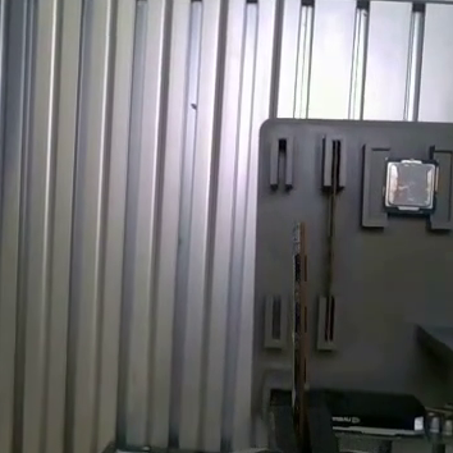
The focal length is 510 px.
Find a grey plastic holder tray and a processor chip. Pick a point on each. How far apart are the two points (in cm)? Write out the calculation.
Grey plastic holder tray: at (407, 273), depth ≈ 35.7 cm
Processor chip: at (410, 190), depth ≈ 34.3 cm
Gap in the image plane ≈ 5.7 cm
Depth gap = 35.7 − 34.3 = 1.4 cm
Straight-line distance = √(gap in the image plane² + depth gap²) = √(5.7² + 1.4²) = 5.9 cm
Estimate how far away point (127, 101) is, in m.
0.363
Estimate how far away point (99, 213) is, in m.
0.368
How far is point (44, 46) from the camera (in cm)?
36.3
